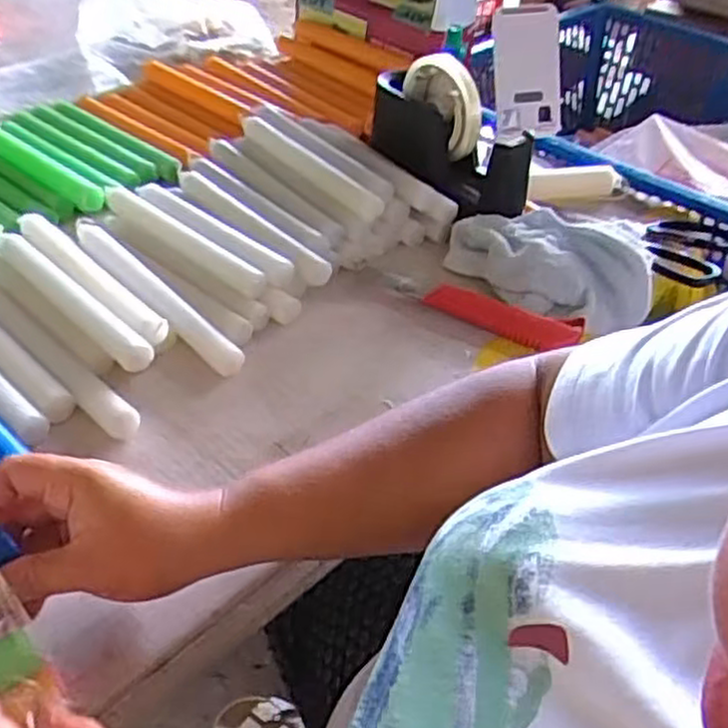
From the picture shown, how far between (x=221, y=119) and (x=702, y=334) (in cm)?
60.6

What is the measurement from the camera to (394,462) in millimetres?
398

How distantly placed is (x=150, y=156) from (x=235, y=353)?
0.308 meters

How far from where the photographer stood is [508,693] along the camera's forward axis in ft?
0.830

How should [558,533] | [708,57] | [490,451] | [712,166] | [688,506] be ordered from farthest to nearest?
[708,57] → [712,166] → [490,451] → [558,533] → [688,506]

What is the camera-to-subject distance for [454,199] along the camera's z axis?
2.225 feet

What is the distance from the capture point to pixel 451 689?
266 millimetres

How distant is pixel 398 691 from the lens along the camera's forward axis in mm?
283

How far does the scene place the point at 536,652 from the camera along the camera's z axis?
25.4cm

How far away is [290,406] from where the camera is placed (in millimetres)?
527

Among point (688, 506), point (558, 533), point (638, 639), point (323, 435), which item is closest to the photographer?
point (638, 639)

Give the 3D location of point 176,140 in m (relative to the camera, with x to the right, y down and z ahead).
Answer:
(-0.192, -0.229, 0.777)

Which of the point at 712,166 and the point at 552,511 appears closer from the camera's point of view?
the point at 552,511

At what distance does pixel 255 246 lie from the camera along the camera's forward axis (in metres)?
0.612

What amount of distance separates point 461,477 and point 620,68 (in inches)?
39.04

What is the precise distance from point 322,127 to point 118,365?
360mm

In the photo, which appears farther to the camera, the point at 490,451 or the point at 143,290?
the point at 143,290

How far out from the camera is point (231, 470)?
488mm

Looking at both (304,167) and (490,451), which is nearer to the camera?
(490,451)

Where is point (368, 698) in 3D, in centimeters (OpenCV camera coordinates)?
(0.2, 13.7, 31.1)

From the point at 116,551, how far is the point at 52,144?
0.541m

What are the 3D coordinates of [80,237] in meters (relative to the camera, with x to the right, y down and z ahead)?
(-0.234, -0.104, 0.626)

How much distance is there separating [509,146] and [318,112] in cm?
25.2
